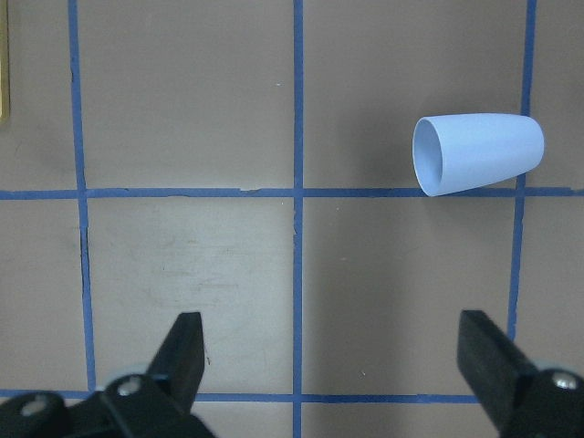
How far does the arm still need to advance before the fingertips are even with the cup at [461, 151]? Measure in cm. approx. 23.9 centimetres
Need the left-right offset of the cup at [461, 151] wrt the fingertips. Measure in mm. right by 127 millimetres
